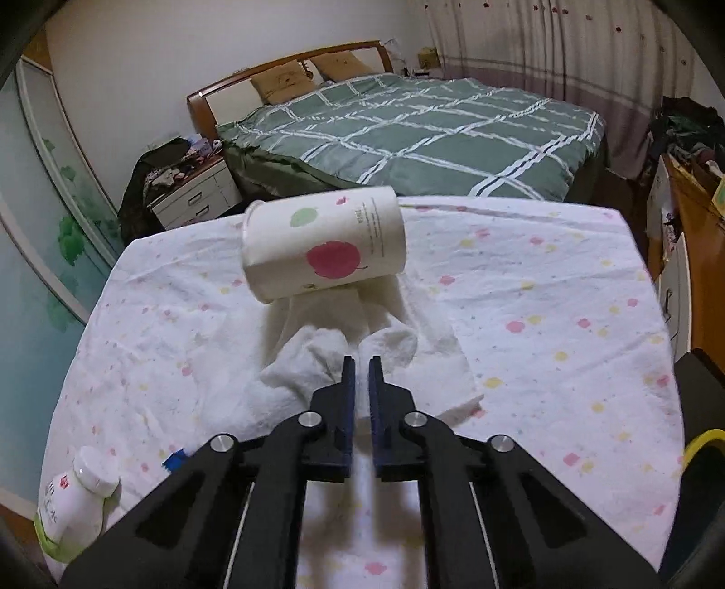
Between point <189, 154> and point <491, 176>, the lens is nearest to point <491, 176>.
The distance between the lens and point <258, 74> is 1527 mm.
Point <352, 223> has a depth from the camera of 138 mm.
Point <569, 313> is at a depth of 140 mm.
